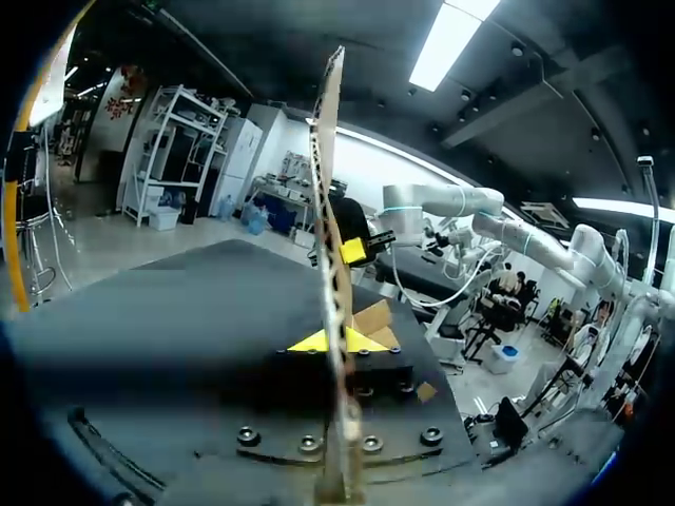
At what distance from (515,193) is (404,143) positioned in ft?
10.40

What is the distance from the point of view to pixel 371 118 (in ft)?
13.78

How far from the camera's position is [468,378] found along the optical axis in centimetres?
157.6

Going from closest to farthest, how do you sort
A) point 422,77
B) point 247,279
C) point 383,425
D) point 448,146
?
point 383,425 < point 247,279 < point 422,77 < point 448,146

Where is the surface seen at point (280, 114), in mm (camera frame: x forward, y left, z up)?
(4285, 1349, 3022)

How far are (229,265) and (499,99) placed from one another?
10.560 ft

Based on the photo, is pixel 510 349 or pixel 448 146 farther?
pixel 448 146

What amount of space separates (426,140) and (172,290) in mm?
5095

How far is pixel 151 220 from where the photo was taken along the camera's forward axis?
2058 mm

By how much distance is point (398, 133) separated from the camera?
166.81 inches

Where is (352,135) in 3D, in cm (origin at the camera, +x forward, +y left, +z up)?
(456.8, -29.9, 252.1)

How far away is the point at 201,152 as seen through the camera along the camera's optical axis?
114.55 inches

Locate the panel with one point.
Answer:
[327,137]

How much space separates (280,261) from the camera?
705mm

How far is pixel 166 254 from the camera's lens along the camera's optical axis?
1.73 m

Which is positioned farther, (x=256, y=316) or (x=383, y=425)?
(x=256, y=316)

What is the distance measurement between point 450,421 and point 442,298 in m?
1.22

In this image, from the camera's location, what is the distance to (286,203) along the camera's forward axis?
4.50m
